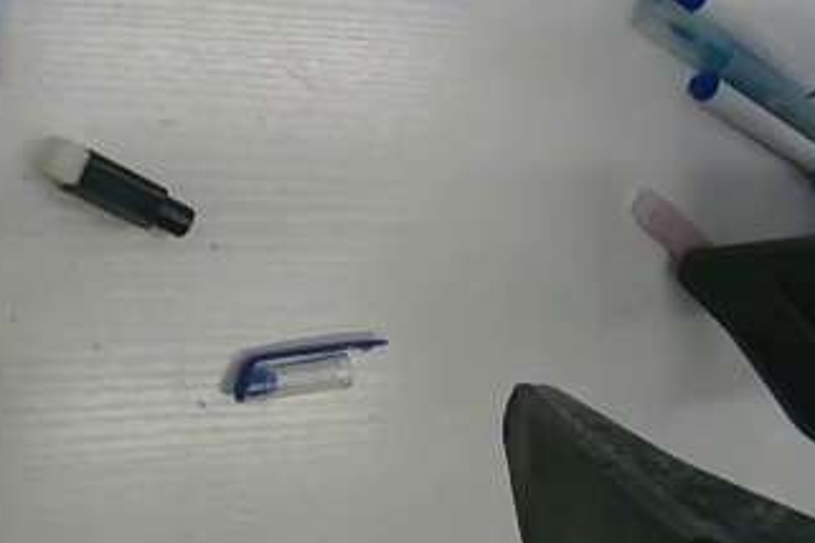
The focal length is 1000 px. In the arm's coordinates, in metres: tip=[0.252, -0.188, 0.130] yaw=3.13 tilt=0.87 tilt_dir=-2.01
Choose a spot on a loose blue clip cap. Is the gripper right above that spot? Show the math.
Loose blue clip cap: at (305, 369)
Going straight down, the gripper lands at: (49, 309)
Gap right in the image ~ 0.075 m
Gap up in the image ~ -0.023 m
Image right, in the arm's axes = (cos(yaw), sin(yaw)) = (cos(3.13), sin(3.13)) = (-1.000, 0.012)
Image up, in the arm's axes = (-sin(yaw), cos(yaw)) = (-0.012, -1.000)
Move = gap right * image right + gap up * image up = 0.075 * (-1.000, 0.012) + (-0.023) * (-0.012, -1.000) = (-0.075, 0.024) m
Goal = tip + move = (0.252, -0.188) + (-0.075, 0.024) = (0.177, -0.164) m
Length of the move = sqrt((-0.075)**2 + 0.024**2) = 0.079 m
Lined up (within 0.02 m)? 0.079 >= 0.02, so no
